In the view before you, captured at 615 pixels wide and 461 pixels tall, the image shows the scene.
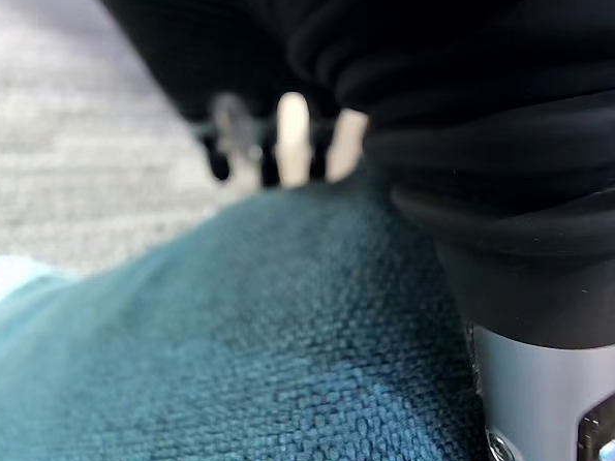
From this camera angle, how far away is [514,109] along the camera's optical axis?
0.159 feet

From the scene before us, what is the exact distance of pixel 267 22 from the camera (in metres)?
0.071

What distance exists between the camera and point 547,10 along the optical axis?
0.141 feet

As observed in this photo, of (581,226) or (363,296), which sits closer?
(581,226)

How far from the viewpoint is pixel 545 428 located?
0.180ft

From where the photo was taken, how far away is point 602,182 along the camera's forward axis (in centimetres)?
4.7

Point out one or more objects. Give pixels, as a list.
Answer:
- blue cushion [229, 371]

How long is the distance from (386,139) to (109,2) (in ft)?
0.223

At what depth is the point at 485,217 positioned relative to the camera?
0.176ft

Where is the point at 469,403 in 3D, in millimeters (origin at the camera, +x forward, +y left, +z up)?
(65, -33, -35)

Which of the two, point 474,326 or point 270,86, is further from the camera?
point 270,86

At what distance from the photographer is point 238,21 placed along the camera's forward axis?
0.251ft

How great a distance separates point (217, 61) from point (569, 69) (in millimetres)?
81

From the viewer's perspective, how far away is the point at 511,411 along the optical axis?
0.057 metres

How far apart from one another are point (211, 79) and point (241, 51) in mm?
15

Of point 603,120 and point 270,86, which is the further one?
point 270,86

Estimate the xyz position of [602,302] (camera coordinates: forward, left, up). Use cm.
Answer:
(4.9, -4.5, -1.1)
